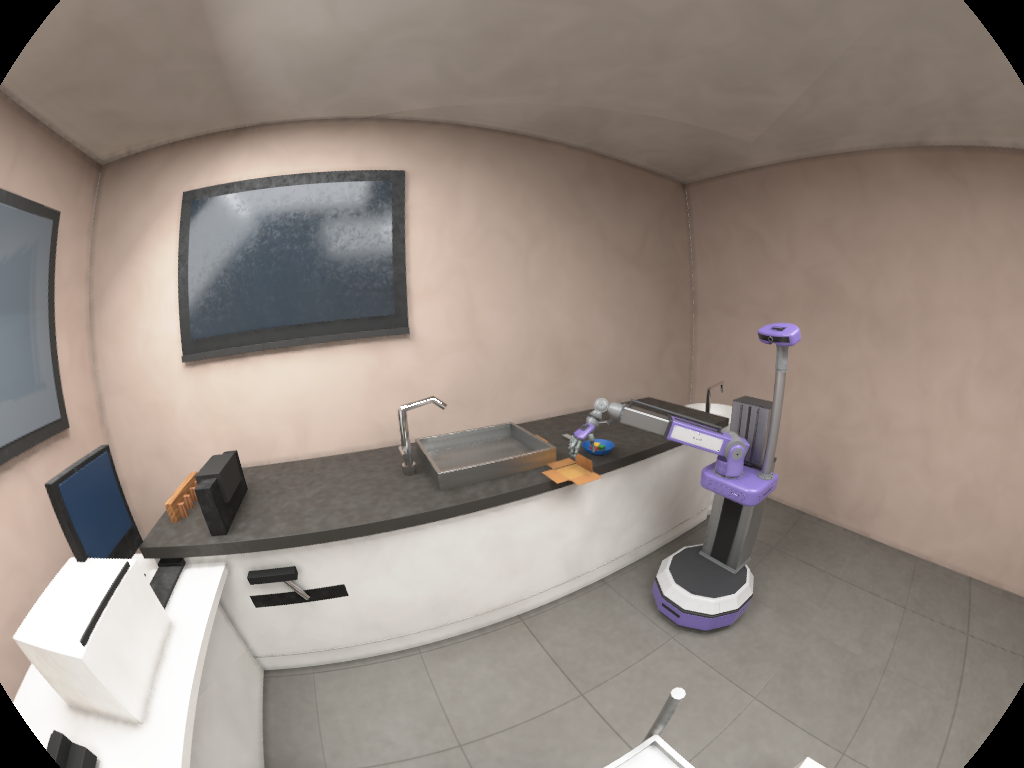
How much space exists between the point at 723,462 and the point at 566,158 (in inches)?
93.05

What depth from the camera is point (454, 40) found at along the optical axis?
1.09 m

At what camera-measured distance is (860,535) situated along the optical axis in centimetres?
170.8

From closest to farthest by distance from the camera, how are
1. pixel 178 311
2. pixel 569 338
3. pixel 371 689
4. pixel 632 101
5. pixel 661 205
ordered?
pixel 371 689
pixel 178 311
pixel 632 101
pixel 569 338
pixel 661 205

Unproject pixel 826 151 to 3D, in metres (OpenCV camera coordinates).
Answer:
(2.423, -1.791, 1.555)

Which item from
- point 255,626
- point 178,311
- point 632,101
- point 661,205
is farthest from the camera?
point 661,205

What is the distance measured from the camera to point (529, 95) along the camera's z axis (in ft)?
5.38

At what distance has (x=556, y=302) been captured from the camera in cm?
251.5

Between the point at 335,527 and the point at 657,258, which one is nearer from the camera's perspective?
the point at 335,527

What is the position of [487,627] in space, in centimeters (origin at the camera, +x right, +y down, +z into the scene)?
(-13.6, 135.3, 166.5)

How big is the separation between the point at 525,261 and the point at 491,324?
1.657ft

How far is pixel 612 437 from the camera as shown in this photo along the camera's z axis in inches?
83.85

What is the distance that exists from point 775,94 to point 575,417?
102.80 inches

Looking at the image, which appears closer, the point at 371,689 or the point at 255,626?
the point at 255,626

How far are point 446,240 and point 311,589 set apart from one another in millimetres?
2060

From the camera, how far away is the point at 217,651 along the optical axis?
0.81 meters

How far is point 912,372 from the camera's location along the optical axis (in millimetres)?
1361

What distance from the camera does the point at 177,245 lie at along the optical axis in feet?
4.36

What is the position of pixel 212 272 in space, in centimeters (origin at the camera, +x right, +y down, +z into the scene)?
(-170.5, -63.5, 146.1)

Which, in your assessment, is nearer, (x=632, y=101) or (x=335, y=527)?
(x=335, y=527)

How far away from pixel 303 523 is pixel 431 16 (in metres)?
2.21

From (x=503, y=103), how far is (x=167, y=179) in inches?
85.68

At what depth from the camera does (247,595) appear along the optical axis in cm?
108.2
